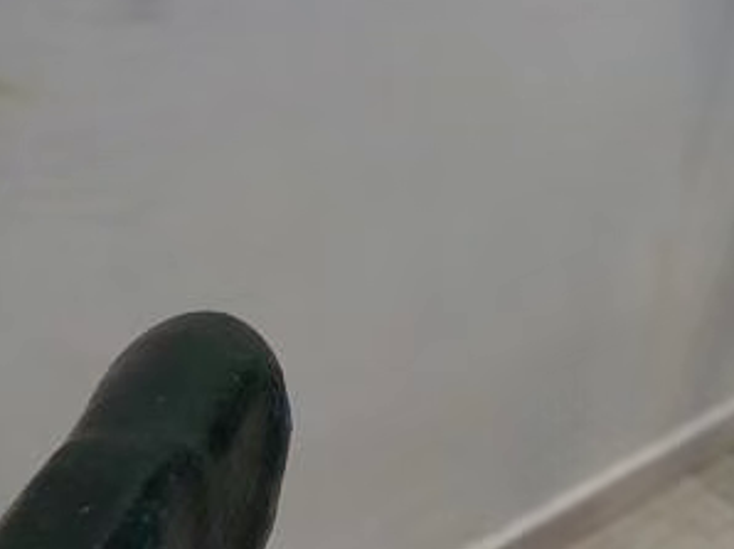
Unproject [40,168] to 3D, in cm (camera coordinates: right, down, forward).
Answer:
(-15.9, -5.1, 53.7)

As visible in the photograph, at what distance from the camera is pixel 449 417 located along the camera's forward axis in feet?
2.80

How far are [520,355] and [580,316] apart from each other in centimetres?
6.8

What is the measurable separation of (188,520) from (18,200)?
1.622 feet

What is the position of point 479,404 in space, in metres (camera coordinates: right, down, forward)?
(0.098, 0.115, 0.867)

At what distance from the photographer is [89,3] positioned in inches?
19.95

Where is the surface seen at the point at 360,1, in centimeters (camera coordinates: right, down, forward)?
(-0.1, -15.3, 58.7)

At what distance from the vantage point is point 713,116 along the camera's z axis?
0.84m

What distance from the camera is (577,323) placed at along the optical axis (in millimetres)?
886

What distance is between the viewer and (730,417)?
1186 millimetres

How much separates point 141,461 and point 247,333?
2.9 cm

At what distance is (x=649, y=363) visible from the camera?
1006 millimetres

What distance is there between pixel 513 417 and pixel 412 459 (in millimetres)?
115

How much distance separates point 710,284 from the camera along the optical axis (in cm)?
99.0

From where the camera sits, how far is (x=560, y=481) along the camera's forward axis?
103.7cm

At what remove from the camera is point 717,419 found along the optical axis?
1.17 meters

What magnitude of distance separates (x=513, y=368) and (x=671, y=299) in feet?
0.66
